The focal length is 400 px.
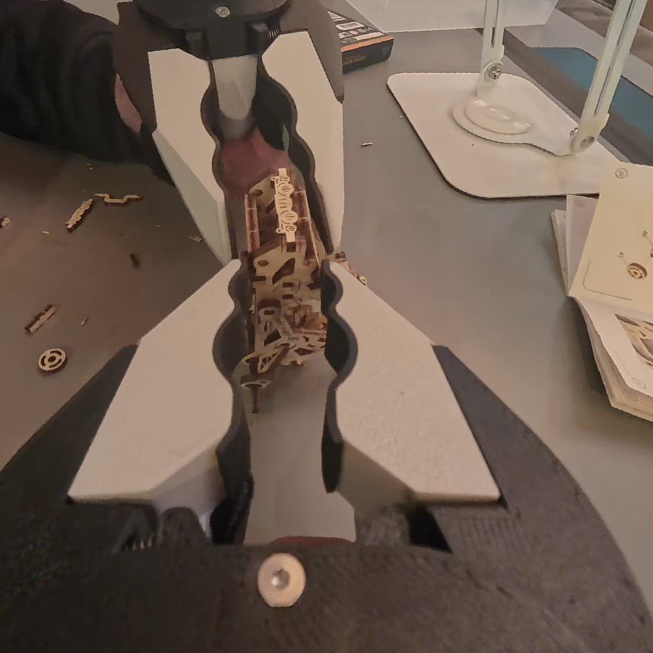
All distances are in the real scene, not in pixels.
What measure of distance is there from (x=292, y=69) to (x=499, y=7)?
331mm

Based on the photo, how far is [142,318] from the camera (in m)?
0.220

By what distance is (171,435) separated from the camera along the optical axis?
71 mm

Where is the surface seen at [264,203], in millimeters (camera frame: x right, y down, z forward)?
(-24, -47, 146)

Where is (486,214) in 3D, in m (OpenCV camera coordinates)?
(0.120, -0.087, 0.316)

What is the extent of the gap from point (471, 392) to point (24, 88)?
13.25 inches

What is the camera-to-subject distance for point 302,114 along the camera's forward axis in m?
0.161

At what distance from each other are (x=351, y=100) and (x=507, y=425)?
16.14 inches

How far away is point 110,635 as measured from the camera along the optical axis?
0.045m

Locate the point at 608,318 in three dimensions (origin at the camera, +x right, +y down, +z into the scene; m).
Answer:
(0.158, -0.006, 0.247)

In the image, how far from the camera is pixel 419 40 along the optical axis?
0.525 metres

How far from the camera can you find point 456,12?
542 millimetres

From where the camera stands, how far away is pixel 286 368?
0.216 meters

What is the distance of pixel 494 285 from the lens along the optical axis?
0.271m

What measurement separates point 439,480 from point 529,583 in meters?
0.016

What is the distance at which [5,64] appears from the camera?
23.6 centimetres

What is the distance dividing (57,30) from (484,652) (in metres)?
0.354
